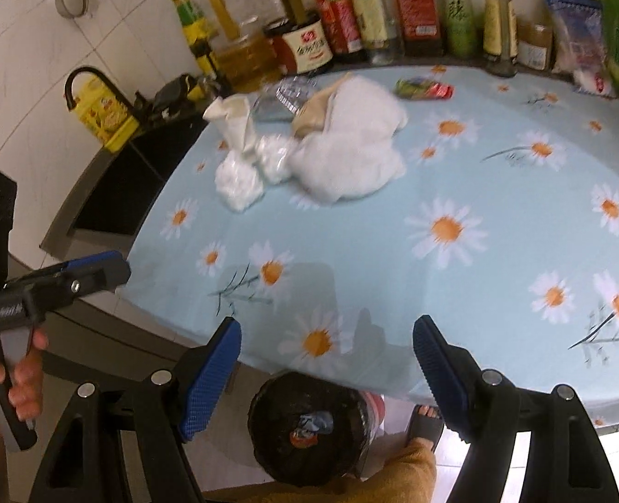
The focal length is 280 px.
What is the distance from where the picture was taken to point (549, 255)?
0.161 m

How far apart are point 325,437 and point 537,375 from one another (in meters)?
0.533

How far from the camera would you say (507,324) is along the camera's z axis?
153mm

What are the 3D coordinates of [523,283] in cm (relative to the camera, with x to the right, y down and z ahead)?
(15.4, 2.4, 16.1)

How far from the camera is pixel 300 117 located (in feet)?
0.888

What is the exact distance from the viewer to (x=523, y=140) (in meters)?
0.217

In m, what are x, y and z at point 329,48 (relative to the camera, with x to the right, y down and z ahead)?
(0.030, -0.349, 0.395)

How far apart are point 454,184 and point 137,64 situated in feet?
2.752

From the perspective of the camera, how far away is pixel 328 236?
0.790ft

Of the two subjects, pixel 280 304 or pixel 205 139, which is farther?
pixel 205 139

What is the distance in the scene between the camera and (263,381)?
1.056m

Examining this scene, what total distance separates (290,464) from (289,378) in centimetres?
19.2

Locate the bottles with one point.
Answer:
[355,4]

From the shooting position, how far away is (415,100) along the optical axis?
0.984ft

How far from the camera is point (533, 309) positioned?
0.149 metres

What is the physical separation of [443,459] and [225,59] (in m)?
1.270

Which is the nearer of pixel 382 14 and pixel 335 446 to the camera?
pixel 382 14
